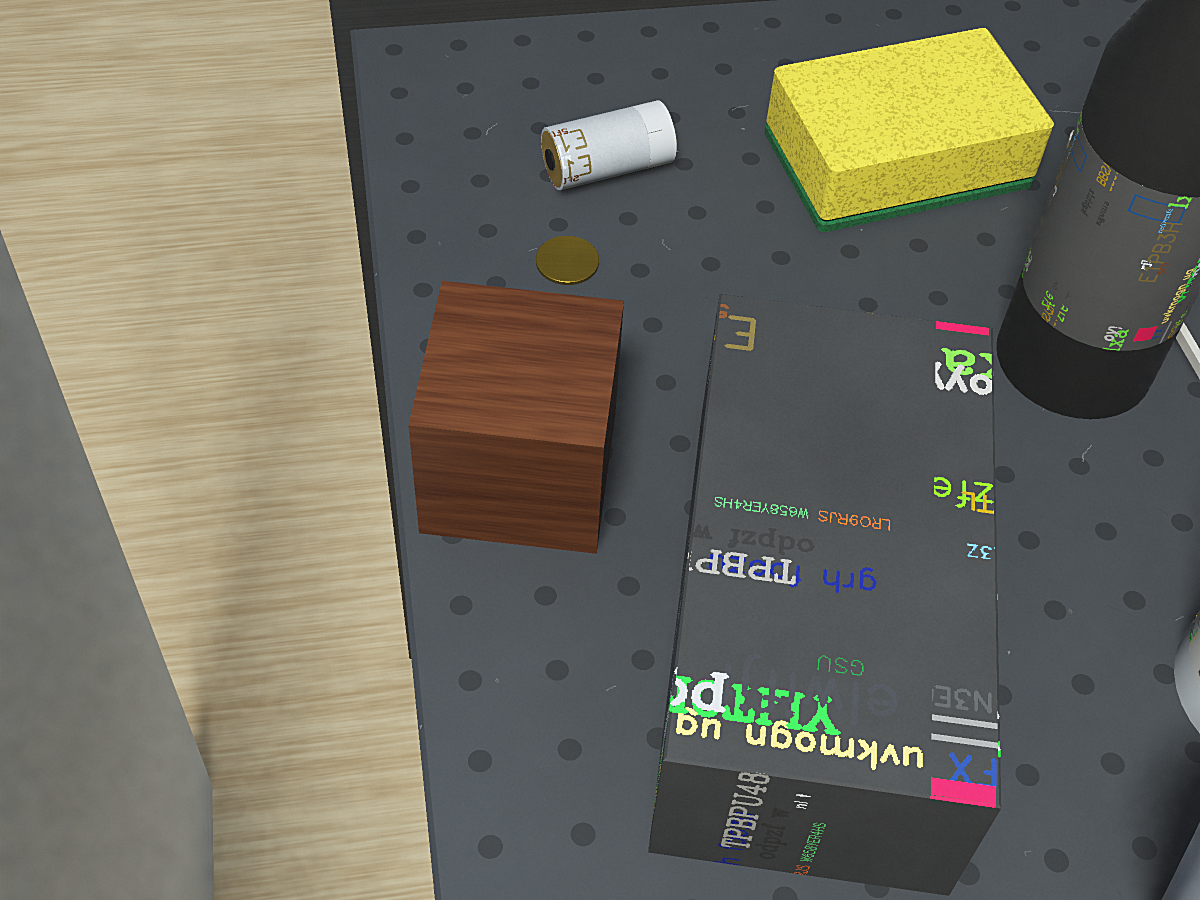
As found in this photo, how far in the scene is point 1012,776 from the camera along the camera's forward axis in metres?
0.500

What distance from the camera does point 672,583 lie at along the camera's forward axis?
1.765 feet

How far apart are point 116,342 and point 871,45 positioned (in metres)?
1.072

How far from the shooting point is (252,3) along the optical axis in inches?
75.14

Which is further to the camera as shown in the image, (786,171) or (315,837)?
(315,837)

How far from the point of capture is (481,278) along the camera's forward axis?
0.617 meters

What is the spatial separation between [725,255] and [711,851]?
253 mm

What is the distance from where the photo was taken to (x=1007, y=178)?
64.8cm

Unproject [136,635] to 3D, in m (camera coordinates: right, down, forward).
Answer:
(-0.305, 0.122, 1.037)

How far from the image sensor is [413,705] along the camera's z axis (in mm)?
1362

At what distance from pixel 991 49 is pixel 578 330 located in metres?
0.250

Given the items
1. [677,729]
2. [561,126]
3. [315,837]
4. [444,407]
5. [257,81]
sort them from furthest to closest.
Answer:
[257,81]
[315,837]
[561,126]
[444,407]
[677,729]

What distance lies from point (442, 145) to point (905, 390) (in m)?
0.250

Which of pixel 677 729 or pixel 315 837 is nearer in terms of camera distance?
pixel 677 729

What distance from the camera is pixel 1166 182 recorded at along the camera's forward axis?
0.492 meters

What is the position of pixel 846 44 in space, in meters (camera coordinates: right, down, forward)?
(0.111, -0.183, 0.709)

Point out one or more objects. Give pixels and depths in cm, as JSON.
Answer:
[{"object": "coin", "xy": [567, 260], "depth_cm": 62.2}, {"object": "sponge", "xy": [905, 128], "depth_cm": 62.4}]

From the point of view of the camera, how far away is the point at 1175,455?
579 millimetres
